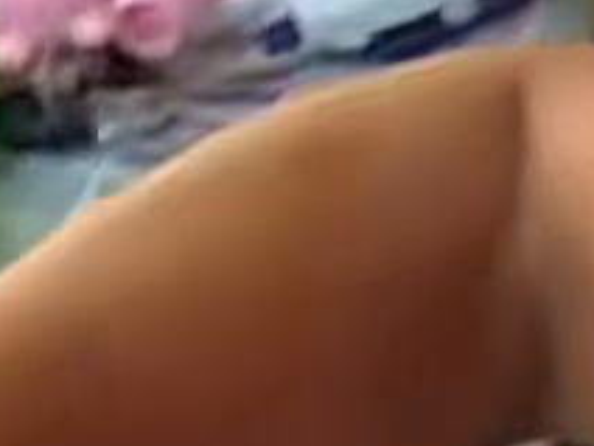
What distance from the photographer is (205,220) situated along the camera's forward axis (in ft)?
1.18

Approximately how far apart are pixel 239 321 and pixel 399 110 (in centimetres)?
5.1

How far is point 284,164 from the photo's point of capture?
374 mm

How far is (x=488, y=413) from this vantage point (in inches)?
15.77

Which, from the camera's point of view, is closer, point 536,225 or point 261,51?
point 536,225

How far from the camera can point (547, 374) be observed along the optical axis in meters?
0.40

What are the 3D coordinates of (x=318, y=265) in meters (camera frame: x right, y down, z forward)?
(0.004, 0.008, 0.375)

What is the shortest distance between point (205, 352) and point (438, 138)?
61mm

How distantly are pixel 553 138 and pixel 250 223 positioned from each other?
6.2 cm

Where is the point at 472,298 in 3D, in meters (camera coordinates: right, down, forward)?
(0.032, 0.014, 0.389)

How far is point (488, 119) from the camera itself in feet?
1.29

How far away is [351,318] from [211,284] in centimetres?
3.1

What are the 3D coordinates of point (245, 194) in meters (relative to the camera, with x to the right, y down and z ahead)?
(-0.009, -0.005, 0.366)

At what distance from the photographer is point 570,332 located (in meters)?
0.39

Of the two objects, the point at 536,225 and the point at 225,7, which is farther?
the point at 225,7

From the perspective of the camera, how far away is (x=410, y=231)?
0.38 meters

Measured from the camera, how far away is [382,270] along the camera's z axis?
38.2cm

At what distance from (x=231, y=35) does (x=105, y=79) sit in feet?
0.15

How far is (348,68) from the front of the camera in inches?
28.38

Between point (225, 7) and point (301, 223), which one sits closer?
point (301, 223)
